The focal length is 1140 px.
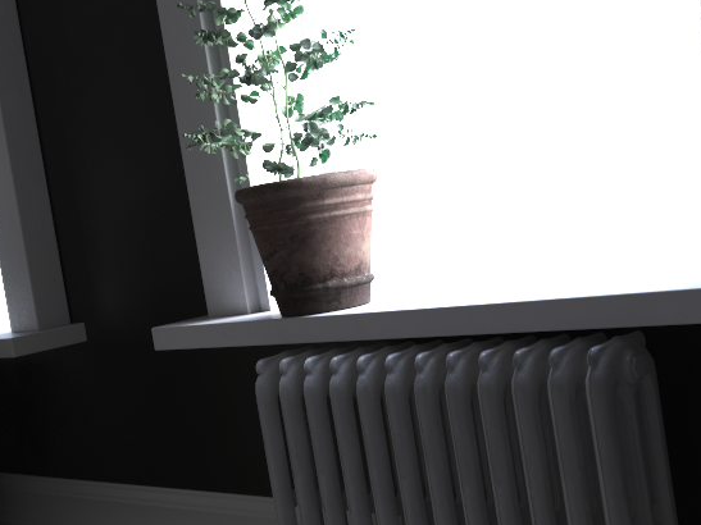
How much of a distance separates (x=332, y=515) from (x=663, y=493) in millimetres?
807

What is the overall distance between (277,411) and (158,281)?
992 mm

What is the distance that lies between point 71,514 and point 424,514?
81.4 inches

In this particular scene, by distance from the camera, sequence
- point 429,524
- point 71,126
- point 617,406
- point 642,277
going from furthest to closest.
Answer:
point 71,126 → point 429,524 → point 642,277 → point 617,406

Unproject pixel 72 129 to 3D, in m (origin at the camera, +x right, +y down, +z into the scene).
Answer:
(-0.96, -0.46, 3.90)

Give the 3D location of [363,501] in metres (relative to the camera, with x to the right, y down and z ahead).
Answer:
(0.03, 0.57, 2.69)

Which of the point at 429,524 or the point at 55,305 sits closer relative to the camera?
the point at 429,524

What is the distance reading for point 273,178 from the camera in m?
3.25

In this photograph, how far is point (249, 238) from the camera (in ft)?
10.6

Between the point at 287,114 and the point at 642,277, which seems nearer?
the point at 642,277

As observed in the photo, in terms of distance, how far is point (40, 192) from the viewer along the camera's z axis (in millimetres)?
4023

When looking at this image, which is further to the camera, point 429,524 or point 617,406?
point 429,524

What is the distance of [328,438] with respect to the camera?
9.03 ft

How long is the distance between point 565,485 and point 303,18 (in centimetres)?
182

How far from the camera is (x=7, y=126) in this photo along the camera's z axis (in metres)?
3.95

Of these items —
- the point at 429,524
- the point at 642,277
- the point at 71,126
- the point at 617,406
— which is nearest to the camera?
the point at 617,406

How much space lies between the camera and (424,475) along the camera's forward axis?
2.64 meters

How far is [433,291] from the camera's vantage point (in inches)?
118

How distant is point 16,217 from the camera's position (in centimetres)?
397

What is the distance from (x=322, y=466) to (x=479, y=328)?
563mm

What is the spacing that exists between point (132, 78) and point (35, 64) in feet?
1.84

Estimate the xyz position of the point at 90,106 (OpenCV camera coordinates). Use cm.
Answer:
(-88, -52, 381)

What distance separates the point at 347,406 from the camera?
2.68 m
